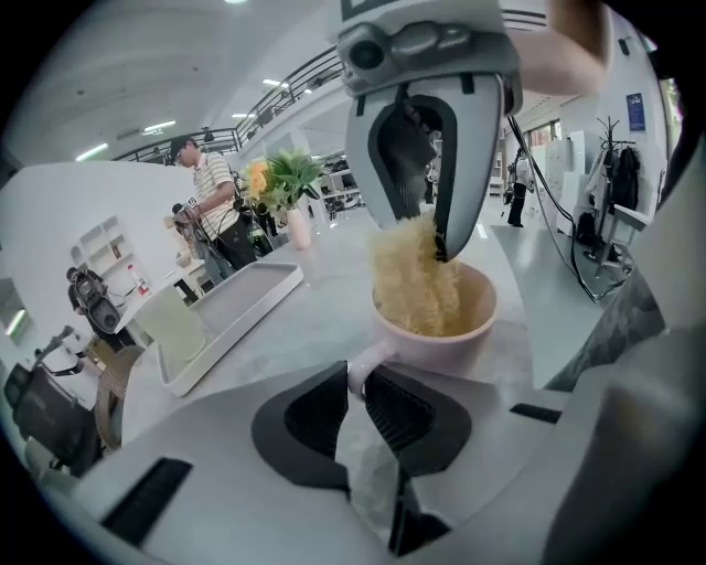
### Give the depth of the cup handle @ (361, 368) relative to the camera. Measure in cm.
The cup handle @ (361, 368) sits 10.0 centimeters from the camera.

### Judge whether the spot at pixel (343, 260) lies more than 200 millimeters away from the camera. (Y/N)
Y

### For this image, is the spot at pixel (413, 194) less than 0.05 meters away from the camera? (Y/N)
N

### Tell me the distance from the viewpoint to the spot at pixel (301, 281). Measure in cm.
The spot at pixel (301, 281) has a depth from the camera of 33.7 centimeters.

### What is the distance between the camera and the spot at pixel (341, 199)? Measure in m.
The range from the camera to the spot at pixel (341, 199) is 3.371 meters.

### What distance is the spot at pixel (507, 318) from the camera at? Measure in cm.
The z-distance from the camera to the spot at pixel (507, 318) is 15.7 centimeters.

